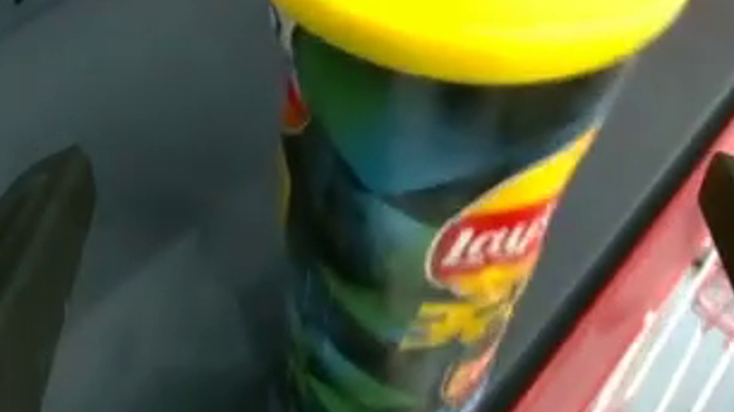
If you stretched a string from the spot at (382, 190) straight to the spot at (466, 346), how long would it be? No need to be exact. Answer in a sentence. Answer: From the spot at (382, 190) to the spot at (466, 346) it is 60 mm.
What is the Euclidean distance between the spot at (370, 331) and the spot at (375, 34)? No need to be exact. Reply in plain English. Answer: Straight-line distance, the spot at (370, 331) to the spot at (375, 34): 82 mm.
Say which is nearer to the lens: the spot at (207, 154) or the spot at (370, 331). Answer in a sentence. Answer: Weighing the spot at (207, 154) against the spot at (370, 331) for camera distance, the nearer is the spot at (370, 331).
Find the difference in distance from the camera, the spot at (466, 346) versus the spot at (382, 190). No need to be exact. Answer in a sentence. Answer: In this image, the spot at (466, 346) is behind the spot at (382, 190) by roughly 45 mm.
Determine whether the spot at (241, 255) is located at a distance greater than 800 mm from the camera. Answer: no
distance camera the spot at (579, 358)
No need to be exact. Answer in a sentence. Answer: The range from the camera to the spot at (579, 358) is 288 mm.
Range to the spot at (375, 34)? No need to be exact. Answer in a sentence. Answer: The depth of the spot at (375, 34) is 100 mm.
